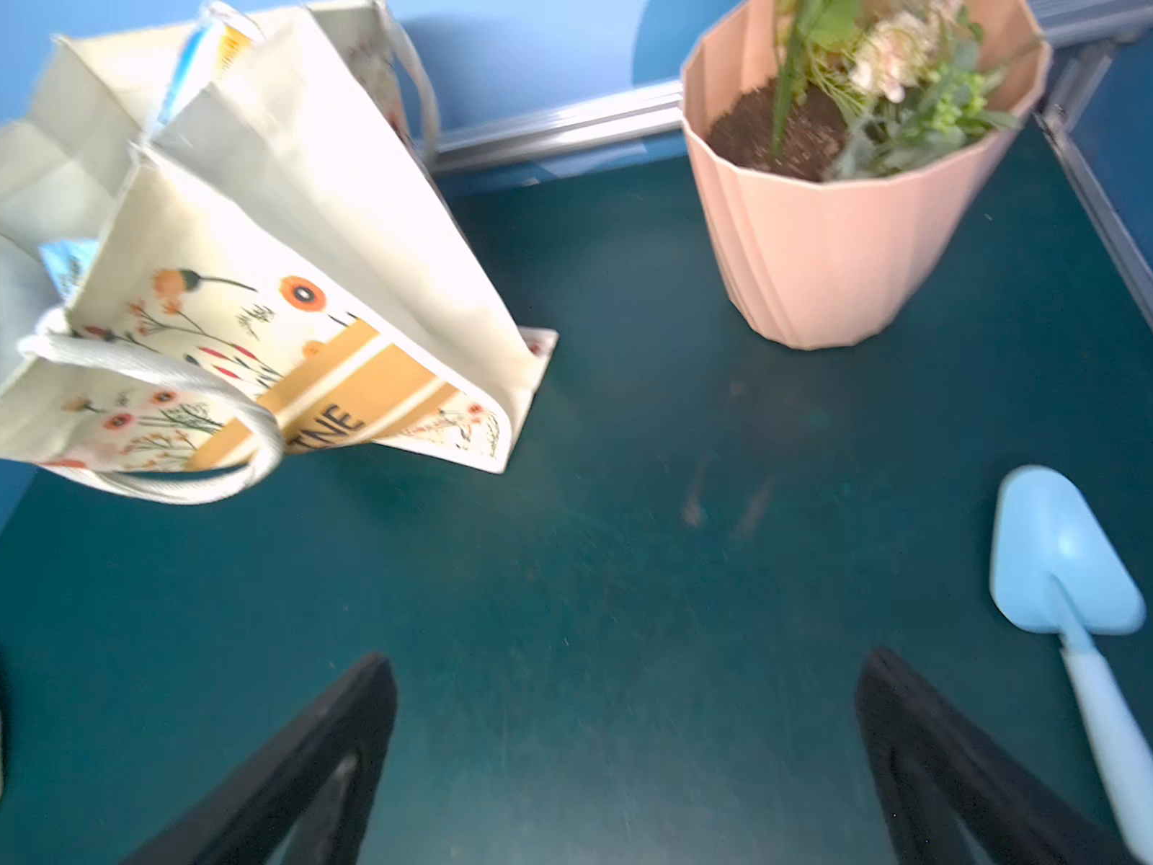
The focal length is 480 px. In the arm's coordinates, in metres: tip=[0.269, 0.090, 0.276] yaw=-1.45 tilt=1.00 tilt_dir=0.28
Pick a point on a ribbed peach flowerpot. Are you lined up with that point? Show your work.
Ribbed peach flowerpot: at (842, 246)
Spot straight below the gripper: (710, 700)
Gap right in the picture ≈ 0.106 m
Gap up in the picture ≈ 0.221 m
Picture right, in the arm's axes = (cos(yaw), sin(yaw)) = (cos(-1.45), sin(-1.45)) = (0.121, -0.993)
Picture up, in the arm's axes = (-sin(yaw), cos(yaw)) = (0.993, 0.121)
Move = gap right × picture right + gap up × picture up = 0.106 × (0.121, -0.993) + 0.221 × (0.993, 0.121) = (0.232, -0.079) m
Goal = tip + move = (0.269, 0.090) + (0.232, -0.079) = (0.501, 0.011) m
Distance to move = √(0.232² + (-0.079)²) = 0.245 m
Lined up (within 0.02 m)? 0.245 ≥ 0.02, so no
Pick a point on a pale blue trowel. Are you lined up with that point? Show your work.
Pale blue trowel: at (1058, 571)
Spot straight below the gripper: (710, 700)
Gap right in the picture ≈ 0.219 m
Gap up in the picture ≈ 0.066 m
Picture right, in the arm's axes = (cos(yaw), sin(yaw)) = (cos(-1.45), sin(-1.45)) = (0.121, -0.993)
Picture up, in the arm's axes = (-sin(yaw), cos(yaw)) = (0.993, 0.121)
Move = gap right × picture right + gap up × picture up = 0.219 × (0.121, -0.993) + 0.066 × (0.993, 0.121) = (0.092, -0.209) m
Goal = tip + move = (0.269, 0.090) + (0.092, -0.209) = (0.361, -0.119) m
Distance to move = √(0.092² + (-0.209)²) = 0.228 m
Lined up (within 0.02 m)? 0.228 ≥ 0.02, so no
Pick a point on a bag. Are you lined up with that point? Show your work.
Bag: at (313, 210)
Spot straight below the gripper: (710, 700)
Gap right in the picture ≈ -0.204 m
Gap up in the picture ≈ 0.239 m
Picture right, in the arm's axes = (cos(yaw), sin(yaw)) = (cos(-1.45), sin(-1.45)) = (0.121, -0.993)
Picture up, in the arm's axes = (-sin(yaw), cos(yaw)) = (0.993, 0.121)
Move = gap right × picture right + gap up × picture up = -0.204 × (0.121, -0.993) + 0.239 × (0.993, 0.121) = (0.213, 0.231) m
Goal = tip + move = (0.269, 0.090) + (0.213, 0.231) = (0.482, 0.321) m
Distance to move = √(0.213² + 0.231²) = 0.314 m
Lined up (within 0.02 m)? 0.314 ≥ 0.02, so no
